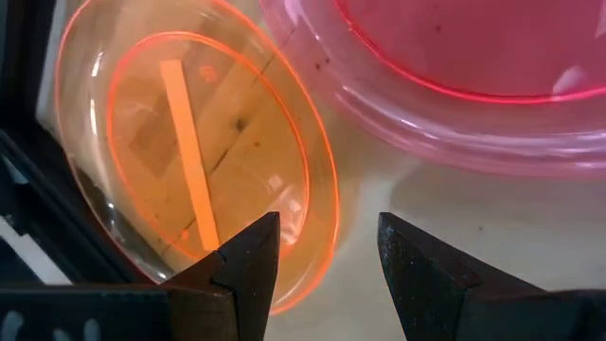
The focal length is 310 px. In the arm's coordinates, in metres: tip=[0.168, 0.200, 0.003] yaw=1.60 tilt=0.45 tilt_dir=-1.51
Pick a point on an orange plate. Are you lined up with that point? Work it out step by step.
Orange plate: at (189, 151)
Spot straight below the gripper: (346, 210)
Offset right in the picture ~ -0.078 m
Offset up in the picture ~ 0.015 m
Picture right, in the arm's axes = (cos(yaw), sin(yaw)) = (cos(1.60), sin(1.60)) = (-0.029, 1.000)
Picture up, in the arm's axes = (-sin(yaw), cos(yaw)) = (-1.000, -0.029)
Move = offset right * picture right + offset up * picture up = -0.078 * (-0.029, 1.000) + 0.015 * (-1.000, -0.029) = (-0.013, -0.078) m
Goal = tip + move = (0.168, 0.200) + (-0.013, -0.078) = (0.155, 0.122) m
Distance to move = sqrt((-0.013)**2 + (-0.078)**2) = 0.079 m
Lined up (within 0.02 m)? 0.079 >= 0.02, so no
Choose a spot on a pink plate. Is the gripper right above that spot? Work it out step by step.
Pink plate: at (454, 65)
Spot straight below the gripper: (346, 210)
Offset right in the picture ~ 0.032 m
Offset up in the picture ~ 0.055 m
Picture right, in the arm's axes = (cos(yaw), sin(yaw)) = (cos(1.60), sin(1.60)) = (-0.029, 1.000)
Picture up, in the arm's axes = (-sin(yaw), cos(yaw)) = (-1.000, -0.029)
Move = offset right * picture right + offset up * picture up = 0.032 * (-0.029, 1.000) + 0.055 * (-1.000, -0.029) = (-0.056, 0.030) m
Goal = tip + move = (0.168, 0.200) + (-0.056, 0.030) = (0.112, 0.230) m
Distance to move = sqrt((-0.056)**2 + 0.030**2) = 0.064 m
Lined up (within 0.02 m)? 0.064 >= 0.02, so no
